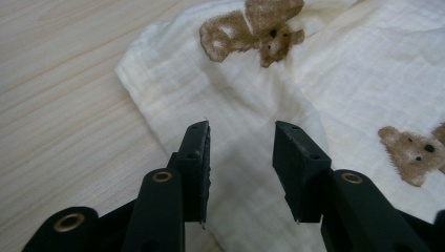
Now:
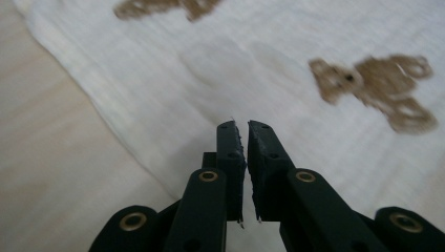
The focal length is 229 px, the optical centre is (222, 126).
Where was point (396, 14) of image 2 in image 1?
out of view
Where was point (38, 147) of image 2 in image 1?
hidden
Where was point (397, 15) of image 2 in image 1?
out of view
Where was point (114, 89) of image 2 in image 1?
hidden
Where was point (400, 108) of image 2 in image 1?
out of view
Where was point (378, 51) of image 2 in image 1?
out of view
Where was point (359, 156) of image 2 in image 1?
out of view
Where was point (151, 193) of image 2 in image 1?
out of view
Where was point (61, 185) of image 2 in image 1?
out of view
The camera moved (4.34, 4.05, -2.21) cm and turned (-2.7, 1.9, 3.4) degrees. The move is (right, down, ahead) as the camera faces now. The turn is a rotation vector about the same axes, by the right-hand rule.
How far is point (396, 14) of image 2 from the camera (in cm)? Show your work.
In image 1: out of view, so can't triangulate
Estimated depth ~ 17.5 cm
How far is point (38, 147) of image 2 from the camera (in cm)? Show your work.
In image 1: hidden, so can't triangulate
Estimated depth ~ 13.4 cm
